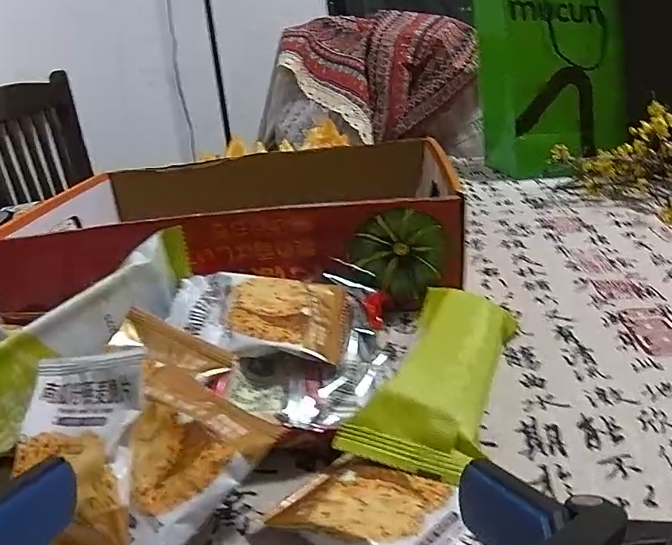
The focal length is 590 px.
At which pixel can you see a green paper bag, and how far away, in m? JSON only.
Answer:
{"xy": [546, 62], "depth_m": 0.627}

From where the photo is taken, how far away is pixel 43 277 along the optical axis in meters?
0.369

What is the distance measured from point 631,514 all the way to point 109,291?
244 mm

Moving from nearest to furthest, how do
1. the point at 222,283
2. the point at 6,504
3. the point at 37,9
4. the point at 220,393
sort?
the point at 6,504 → the point at 220,393 → the point at 222,283 → the point at 37,9

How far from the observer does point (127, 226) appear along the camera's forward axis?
35.0cm

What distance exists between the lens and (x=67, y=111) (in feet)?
4.191

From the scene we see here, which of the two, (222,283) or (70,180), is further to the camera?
(70,180)

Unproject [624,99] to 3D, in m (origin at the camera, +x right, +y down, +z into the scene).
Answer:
(0.361, -0.219, 0.652)

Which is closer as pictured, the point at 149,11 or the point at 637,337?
the point at 637,337

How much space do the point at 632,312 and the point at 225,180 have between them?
390mm

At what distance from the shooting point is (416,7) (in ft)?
6.708

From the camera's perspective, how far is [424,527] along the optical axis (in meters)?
0.178

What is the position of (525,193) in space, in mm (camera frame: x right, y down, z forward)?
(205, -87, 610)

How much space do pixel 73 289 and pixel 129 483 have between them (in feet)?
0.733

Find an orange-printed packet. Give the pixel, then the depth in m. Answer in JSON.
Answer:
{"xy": [141, 466], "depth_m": 0.192}

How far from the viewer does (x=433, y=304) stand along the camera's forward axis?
0.313 m

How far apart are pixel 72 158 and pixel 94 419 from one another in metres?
1.261

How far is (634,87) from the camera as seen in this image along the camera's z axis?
62.6 centimetres

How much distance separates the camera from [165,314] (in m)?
0.285
